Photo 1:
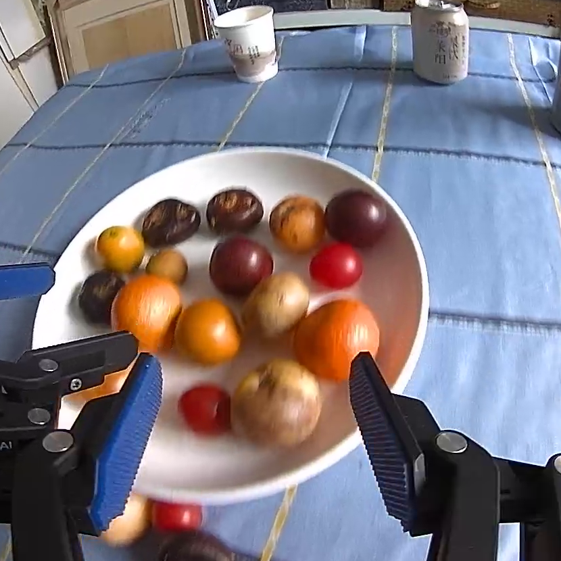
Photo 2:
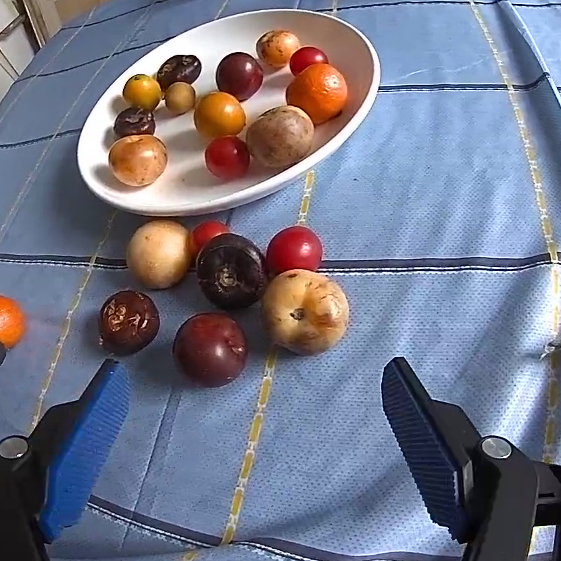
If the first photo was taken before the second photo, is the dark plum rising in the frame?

No.

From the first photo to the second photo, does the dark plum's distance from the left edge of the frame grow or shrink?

Shrink.

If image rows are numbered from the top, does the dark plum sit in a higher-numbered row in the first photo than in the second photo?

No.

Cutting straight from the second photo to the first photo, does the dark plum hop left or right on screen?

Right.

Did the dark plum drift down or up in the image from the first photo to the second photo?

Down.

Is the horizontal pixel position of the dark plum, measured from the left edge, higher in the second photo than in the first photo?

No.

